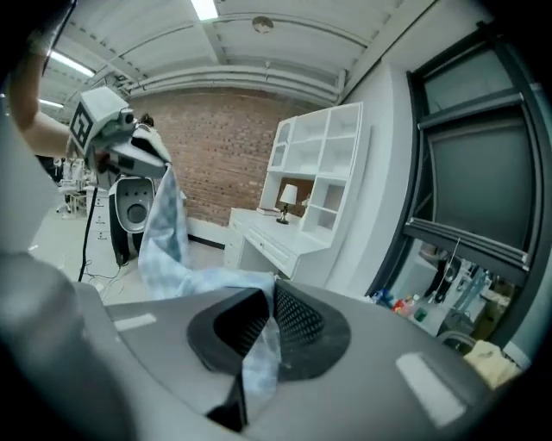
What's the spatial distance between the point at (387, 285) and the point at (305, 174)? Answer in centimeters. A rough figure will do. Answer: Approx. 120 centimeters
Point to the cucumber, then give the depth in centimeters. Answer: I'd need a view that shows the cucumber, and this one doesn't.
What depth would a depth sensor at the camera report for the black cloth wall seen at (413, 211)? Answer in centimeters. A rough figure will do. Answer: I can't see the black cloth wall here.
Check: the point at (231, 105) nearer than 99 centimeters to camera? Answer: No
